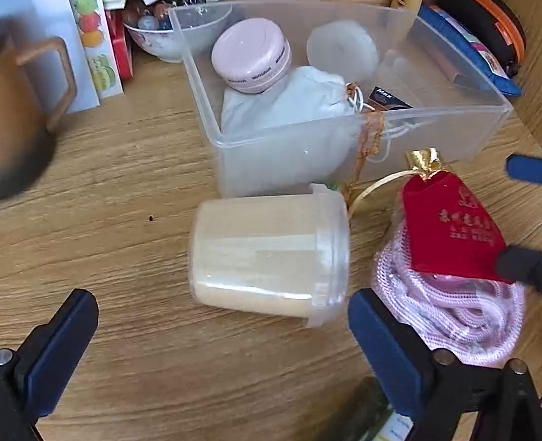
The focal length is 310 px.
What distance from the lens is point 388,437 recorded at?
0.10m

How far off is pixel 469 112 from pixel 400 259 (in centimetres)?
12.1

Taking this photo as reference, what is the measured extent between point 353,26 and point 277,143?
171 mm

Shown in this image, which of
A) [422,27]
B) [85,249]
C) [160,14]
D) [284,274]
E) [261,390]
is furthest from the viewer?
[422,27]

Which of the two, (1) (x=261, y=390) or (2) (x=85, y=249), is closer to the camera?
(1) (x=261, y=390)

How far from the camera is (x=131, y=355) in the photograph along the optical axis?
0.470 ft

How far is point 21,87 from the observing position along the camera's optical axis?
136 mm

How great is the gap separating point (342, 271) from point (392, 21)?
297mm

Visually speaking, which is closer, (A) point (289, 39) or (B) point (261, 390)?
(B) point (261, 390)

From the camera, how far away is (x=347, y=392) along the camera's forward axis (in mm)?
151

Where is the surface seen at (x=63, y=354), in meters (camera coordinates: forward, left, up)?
(0.068, 0.059, -0.041)

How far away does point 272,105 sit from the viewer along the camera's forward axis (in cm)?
18.9

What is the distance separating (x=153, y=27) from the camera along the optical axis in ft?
0.69

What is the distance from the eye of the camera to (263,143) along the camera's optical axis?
0.14 m

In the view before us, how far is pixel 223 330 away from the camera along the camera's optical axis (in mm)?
160

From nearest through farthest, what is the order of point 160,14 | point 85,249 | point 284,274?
point 284,274 < point 85,249 < point 160,14

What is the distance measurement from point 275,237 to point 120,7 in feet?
0.69

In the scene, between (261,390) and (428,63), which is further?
(428,63)

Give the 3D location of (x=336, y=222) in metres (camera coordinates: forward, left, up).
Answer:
(0.123, -0.027, -0.001)

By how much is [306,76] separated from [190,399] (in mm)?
208

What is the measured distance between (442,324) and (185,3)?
31.1cm

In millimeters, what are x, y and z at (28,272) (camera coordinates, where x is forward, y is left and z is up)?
(151, 155, -37)

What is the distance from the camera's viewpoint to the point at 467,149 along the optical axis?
239 millimetres
